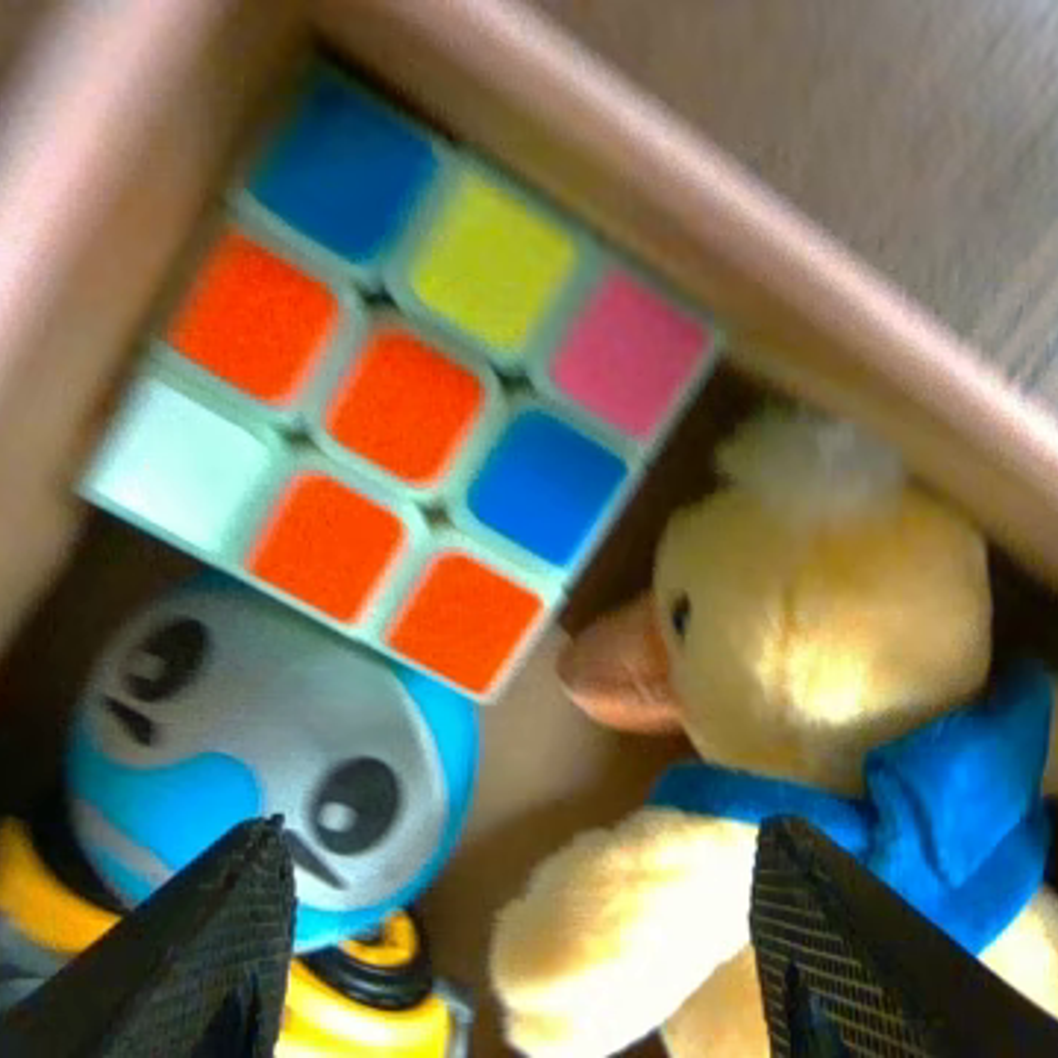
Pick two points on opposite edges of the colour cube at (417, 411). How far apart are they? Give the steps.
Actual span ~ 5.6 cm
Endpoints: (191, 271), (605, 529)
Span in the image = sqrt((605 - 191)**2 + (529 - 271)**2) = 488 px
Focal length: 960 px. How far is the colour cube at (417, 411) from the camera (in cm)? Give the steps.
Depth = focal length * actual span / span in the image = 960 * 5.6 / 488 = 11.0 cm
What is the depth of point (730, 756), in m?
0.144
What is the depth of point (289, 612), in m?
0.127
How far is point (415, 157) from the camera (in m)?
0.105
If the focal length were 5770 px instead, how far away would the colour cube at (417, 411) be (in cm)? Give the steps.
Depth = focal length * actual span / span in the image = 5770 * 5.6 / 488 = 66.2 cm
